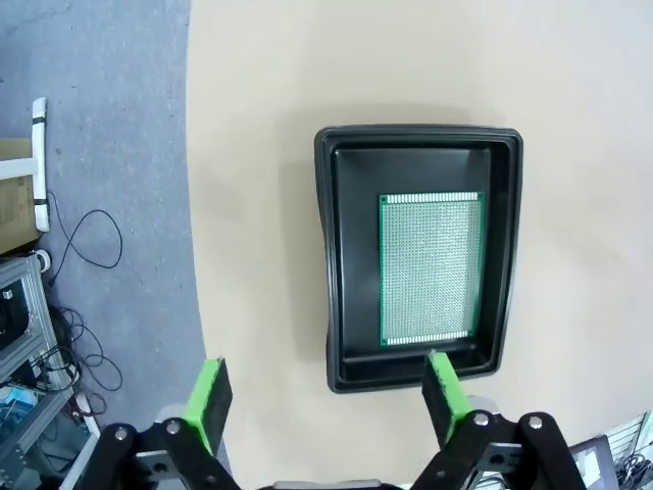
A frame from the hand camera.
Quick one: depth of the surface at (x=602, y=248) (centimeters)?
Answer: 27.7 cm
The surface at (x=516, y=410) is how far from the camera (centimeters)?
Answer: 32.1 cm
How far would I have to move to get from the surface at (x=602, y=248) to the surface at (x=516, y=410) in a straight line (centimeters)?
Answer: 18.4 cm
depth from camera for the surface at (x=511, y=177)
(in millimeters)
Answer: 225 mm
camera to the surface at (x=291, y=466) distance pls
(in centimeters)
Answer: 32.1 cm
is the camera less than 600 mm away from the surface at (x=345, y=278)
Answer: yes
